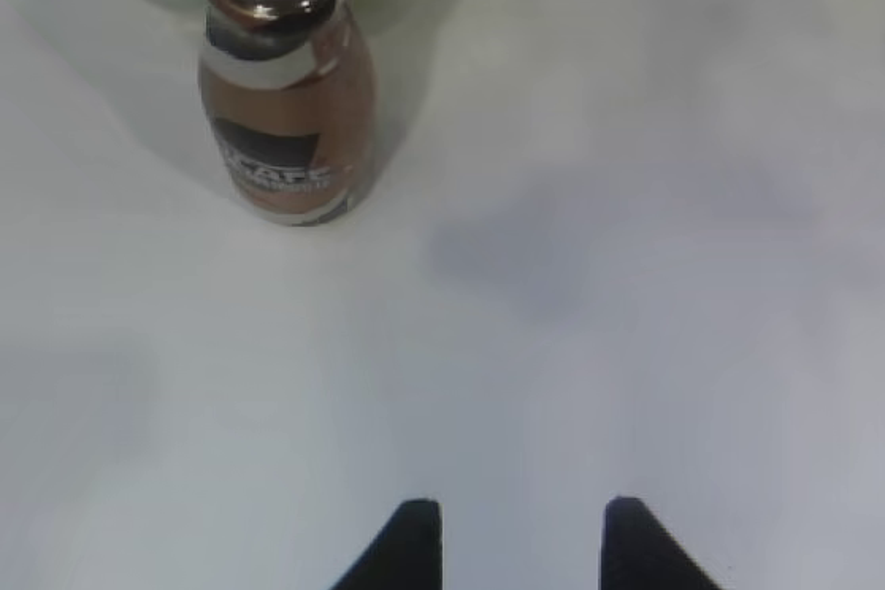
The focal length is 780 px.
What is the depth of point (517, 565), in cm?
32.7
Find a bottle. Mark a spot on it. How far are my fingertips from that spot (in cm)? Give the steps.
Where the fingertips would meet: pixel (523, 555), depth ≈ 12.0 cm
Bottle: pixel (287, 67), depth ≈ 22.3 cm
Forward = object depth - fingertip depth = 22.3 - 12.0 = 10.3 cm
Right of the fingertips ≈ -6.5 cm
Down from the fingertips ≈ -11.2 cm
Straight-line distance = sqrt(forward^2 + right^2 + down^2) = sqrt(10.3^2 + (-6.5)^2 + (-11.2)^2) = 16.5 cm
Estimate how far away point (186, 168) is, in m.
0.327
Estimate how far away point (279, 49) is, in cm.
21.6
